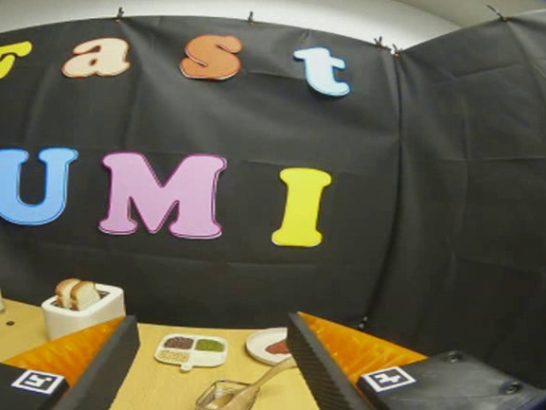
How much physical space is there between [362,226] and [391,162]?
277 mm

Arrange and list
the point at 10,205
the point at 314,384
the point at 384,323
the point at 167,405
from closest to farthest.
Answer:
the point at 314,384, the point at 167,405, the point at 10,205, the point at 384,323

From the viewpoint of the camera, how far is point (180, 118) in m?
0.755

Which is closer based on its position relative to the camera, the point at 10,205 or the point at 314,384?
the point at 314,384

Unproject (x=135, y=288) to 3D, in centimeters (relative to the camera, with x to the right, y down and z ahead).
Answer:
(-40.0, 28.3, 75.0)

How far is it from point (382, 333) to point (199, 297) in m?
0.690

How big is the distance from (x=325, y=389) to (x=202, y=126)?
0.795 m

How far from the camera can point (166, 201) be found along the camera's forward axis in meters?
0.759

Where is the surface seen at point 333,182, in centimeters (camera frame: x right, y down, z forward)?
(19.2, -8.0, 87.8)

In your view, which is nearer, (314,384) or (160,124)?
(314,384)

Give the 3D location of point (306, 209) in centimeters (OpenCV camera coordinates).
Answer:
(10.1, 1.5, 86.0)

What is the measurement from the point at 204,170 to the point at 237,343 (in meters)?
0.543

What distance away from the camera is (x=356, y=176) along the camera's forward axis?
89.7 centimetres

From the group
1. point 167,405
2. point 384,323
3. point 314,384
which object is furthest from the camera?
point 384,323

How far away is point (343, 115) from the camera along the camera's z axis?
34.63 inches

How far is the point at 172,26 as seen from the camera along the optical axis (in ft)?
2.379

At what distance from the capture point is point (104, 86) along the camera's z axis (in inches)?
27.52

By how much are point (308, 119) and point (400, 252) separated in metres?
0.592

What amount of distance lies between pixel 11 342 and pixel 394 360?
78.4 centimetres

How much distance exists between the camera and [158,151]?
0.749 meters

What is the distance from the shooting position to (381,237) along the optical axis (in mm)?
932

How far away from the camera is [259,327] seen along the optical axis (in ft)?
2.788

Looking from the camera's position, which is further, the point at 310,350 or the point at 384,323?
the point at 384,323
